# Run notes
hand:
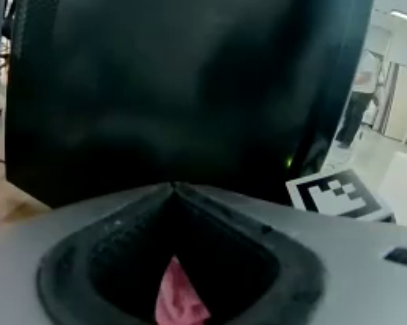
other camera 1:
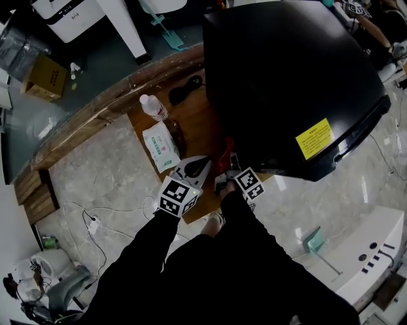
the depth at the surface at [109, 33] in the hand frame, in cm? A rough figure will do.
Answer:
around 20 centimeters
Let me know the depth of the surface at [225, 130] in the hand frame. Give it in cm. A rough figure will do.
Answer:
around 24 centimeters
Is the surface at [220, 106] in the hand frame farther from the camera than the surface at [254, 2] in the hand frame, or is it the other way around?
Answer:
the surface at [220, 106] in the hand frame
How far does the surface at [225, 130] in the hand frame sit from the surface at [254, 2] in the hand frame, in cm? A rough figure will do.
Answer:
around 13 centimeters
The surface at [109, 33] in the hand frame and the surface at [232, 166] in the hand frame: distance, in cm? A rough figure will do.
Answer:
around 19 centimeters
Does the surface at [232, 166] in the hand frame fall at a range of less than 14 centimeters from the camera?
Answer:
nope
